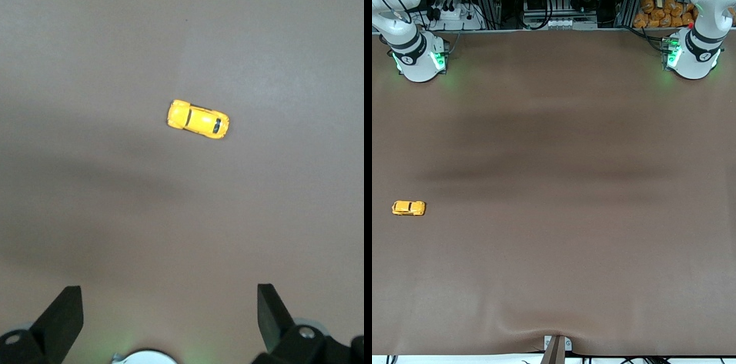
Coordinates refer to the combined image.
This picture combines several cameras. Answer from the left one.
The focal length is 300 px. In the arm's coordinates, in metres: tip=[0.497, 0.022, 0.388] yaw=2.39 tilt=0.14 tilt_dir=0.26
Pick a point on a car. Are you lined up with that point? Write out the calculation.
Car: at (199, 120)
Spot straight below the gripper: (198, 162)
Gap right in the image ≈ 0.003 m
Gap up in the image ≈ 0.078 m
Image right, in the arm's axes = (cos(yaw), sin(yaw)) = (cos(2.39), sin(2.39)) = (-0.731, 0.683)
Image up, in the arm's axes = (-sin(yaw), cos(yaw)) = (-0.683, -0.731)
Move = gap right × image right + gap up × image up = 0.003 × (-0.731, 0.683) + 0.078 × (-0.683, -0.731) = (-0.055, -0.055) m
Target = tip + move = (0.497, 0.022) + (-0.055, -0.055) = (0.442, -0.033) m
Length of the move = √((-0.055)² + (-0.055)²) = 0.078 m
Lined up (within 0.02 m)? 0.078 ≥ 0.02, so no
